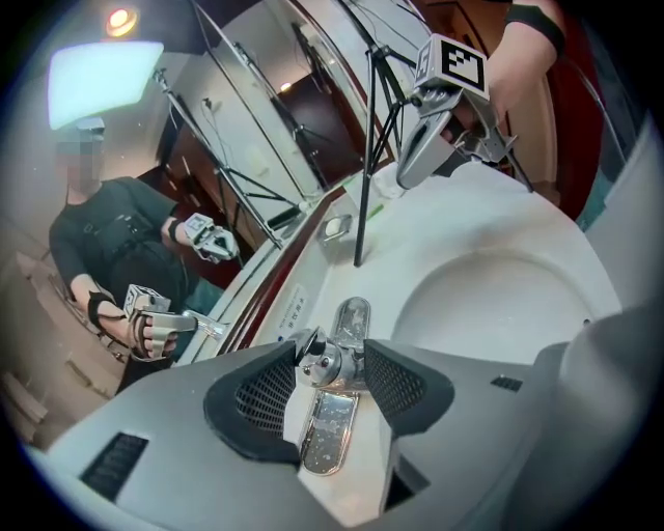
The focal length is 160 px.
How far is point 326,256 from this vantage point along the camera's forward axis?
396 mm

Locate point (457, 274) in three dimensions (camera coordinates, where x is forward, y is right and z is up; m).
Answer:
(0.228, 0.222, -0.019)

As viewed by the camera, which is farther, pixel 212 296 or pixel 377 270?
pixel 212 296

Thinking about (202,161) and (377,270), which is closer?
(377,270)

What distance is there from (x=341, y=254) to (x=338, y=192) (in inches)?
8.42

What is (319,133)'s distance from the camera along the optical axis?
0.606 metres

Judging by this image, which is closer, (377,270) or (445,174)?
(445,174)

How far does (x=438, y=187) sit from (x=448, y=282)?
16.31 inches

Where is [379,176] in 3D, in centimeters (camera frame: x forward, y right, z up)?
(51.7, 18.2, 31.9)

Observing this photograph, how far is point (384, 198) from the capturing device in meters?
0.545

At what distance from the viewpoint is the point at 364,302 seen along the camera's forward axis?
274 mm

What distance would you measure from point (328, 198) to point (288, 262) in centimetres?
29.0

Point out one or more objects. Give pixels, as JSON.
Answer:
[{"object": "faucet lever", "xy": [324, 363]}]

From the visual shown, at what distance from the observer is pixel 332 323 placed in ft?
0.899

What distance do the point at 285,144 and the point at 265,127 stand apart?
14.3 centimetres

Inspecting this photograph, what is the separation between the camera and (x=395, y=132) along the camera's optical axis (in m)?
0.391

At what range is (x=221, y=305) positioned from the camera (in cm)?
60.8

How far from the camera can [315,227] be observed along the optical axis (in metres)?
0.378
